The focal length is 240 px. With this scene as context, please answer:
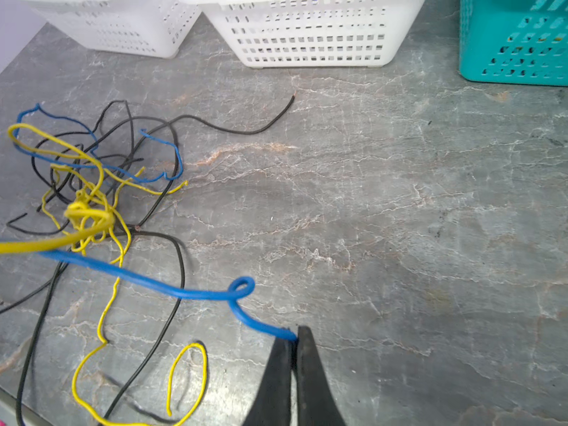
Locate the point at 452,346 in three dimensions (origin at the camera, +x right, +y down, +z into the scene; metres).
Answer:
(0.127, 0.094, 0.178)

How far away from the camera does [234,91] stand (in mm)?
316

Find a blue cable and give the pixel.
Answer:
(154, 284)

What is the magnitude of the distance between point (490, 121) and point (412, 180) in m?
0.101

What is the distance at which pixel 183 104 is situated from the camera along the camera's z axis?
1.073 feet

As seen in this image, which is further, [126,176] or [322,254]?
[126,176]

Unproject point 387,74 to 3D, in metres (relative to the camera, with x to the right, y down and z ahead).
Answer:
(0.123, -0.155, 0.275)

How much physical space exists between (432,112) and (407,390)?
0.243 metres

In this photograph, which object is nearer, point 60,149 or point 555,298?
point 555,298

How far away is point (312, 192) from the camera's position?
24.4cm

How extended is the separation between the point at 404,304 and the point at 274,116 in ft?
0.756

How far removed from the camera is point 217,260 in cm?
24.0

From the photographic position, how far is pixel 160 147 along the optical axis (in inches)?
12.15

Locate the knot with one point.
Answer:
(92, 210)

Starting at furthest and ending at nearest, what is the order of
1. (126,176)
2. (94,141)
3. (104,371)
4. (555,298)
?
(94,141) > (126,176) > (104,371) > (555,298)

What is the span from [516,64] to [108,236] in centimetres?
44.8

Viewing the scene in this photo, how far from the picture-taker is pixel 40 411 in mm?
227

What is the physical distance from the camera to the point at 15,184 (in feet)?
1.113

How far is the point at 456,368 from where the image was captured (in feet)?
0.568
